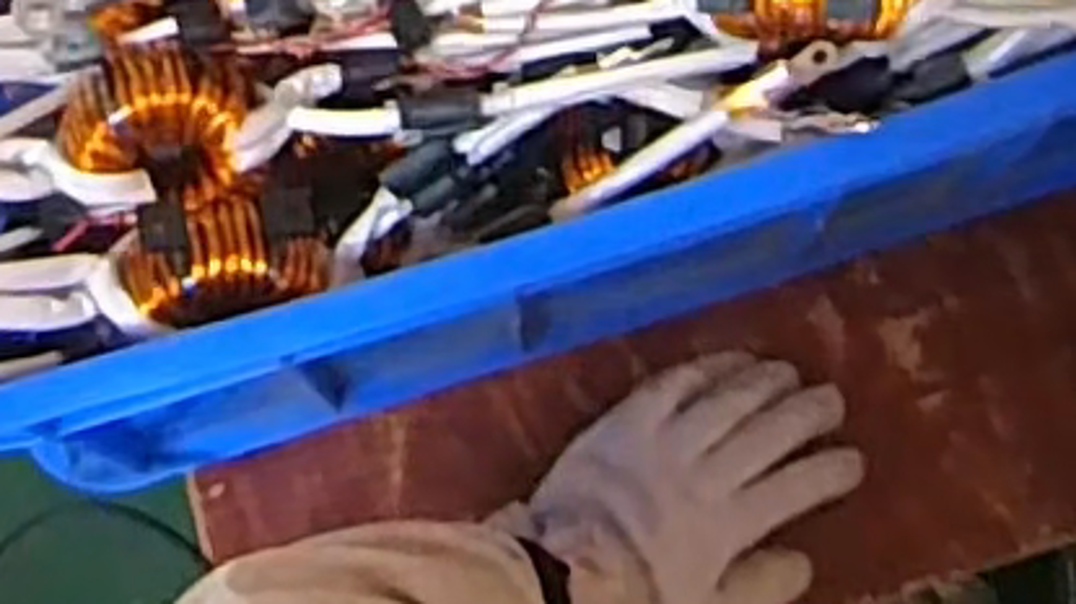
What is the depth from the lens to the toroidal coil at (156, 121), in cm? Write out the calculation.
Edge pixels: (63, 108), (254, 108)
Real size across the view ≈ 7.5 cm
Size in pixels = 254 - 63 = 191 px
Focal length ≈ 1460 px
Distance from the camera = focal length × real size / size in pixels = 1460 × 7.5 / 191 = 57.3 cm
